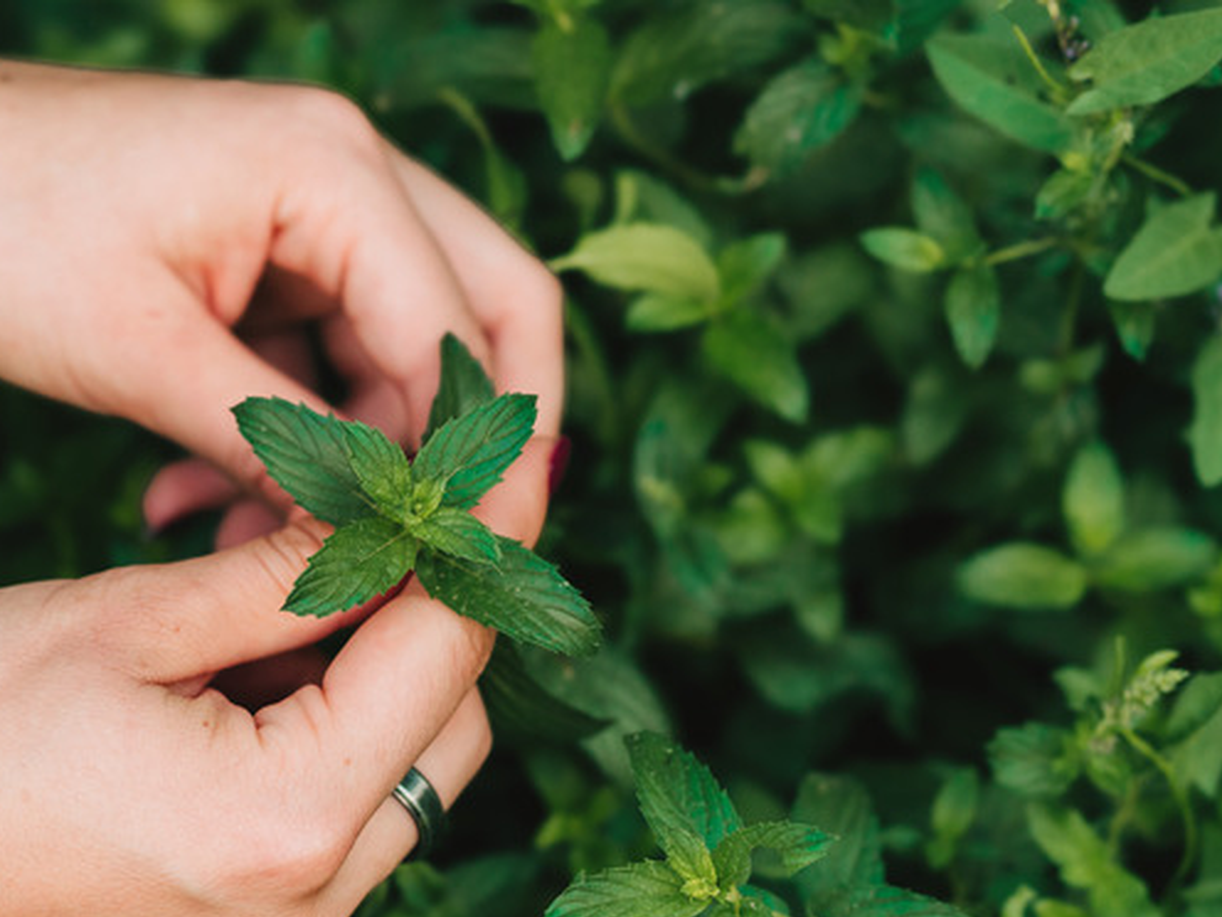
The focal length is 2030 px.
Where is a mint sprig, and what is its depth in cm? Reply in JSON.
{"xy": [420, 509], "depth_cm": 28.3}
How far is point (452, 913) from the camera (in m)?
0.34
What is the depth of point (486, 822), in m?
0.39
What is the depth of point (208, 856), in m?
0.27
